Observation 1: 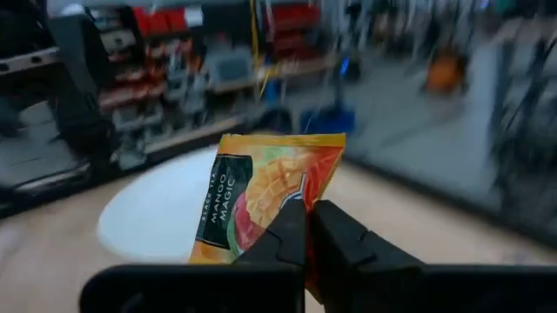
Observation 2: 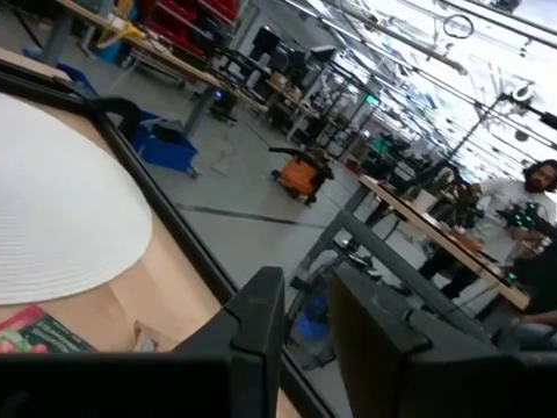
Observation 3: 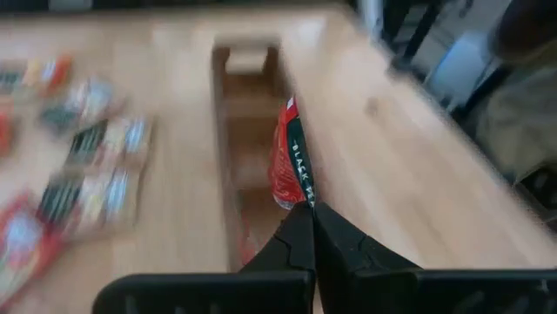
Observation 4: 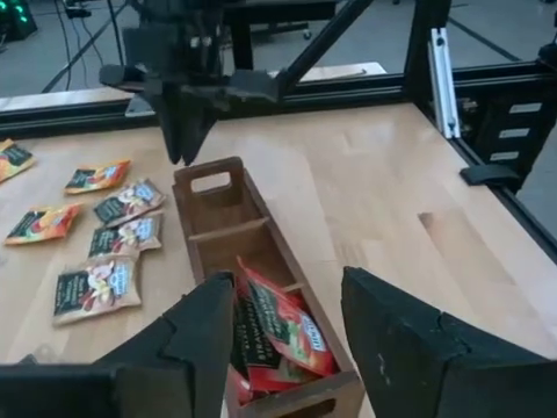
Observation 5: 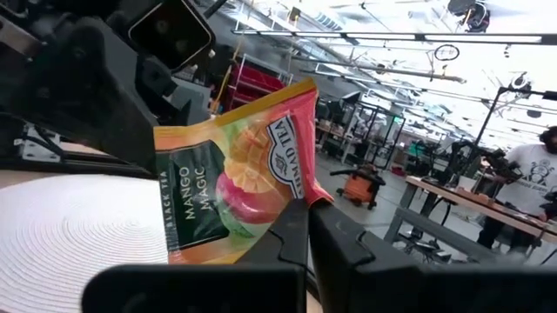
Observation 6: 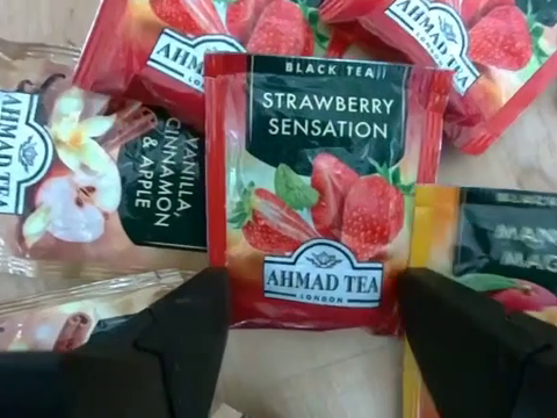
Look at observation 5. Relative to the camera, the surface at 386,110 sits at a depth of 5.217 metres.
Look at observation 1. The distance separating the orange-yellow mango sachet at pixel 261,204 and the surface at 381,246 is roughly 0.062 metres.
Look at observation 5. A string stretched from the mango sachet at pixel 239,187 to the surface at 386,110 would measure 5.554 metres.
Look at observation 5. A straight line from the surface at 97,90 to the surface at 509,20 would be 4.847 metres long.
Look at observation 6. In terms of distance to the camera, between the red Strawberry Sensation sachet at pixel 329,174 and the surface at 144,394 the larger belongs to the red Strawberry Sensation sachet at pixel 329,174.
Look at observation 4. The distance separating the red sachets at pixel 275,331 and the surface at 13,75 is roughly 3.942 metres.
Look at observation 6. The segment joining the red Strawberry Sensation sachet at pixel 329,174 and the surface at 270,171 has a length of 0.014 metres.
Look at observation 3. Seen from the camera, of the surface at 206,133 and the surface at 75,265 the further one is the surface at 206,133.
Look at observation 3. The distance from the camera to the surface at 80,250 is 0.208 metres.
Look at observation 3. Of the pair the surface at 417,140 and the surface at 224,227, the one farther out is the surface at 417,140.
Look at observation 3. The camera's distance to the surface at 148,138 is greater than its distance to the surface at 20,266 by 0.081 metres.
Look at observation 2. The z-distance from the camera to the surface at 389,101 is 4.757 metres.
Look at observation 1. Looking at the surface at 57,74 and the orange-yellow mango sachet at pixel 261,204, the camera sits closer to the orange-yellow mango sachet at pixel 261,204.
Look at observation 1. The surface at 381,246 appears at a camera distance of 0.066 metres.
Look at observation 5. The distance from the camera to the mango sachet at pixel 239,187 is 0.111 metres.
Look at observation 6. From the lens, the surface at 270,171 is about 0.089 metres away.
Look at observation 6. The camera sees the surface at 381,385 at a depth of 0.106 metres.
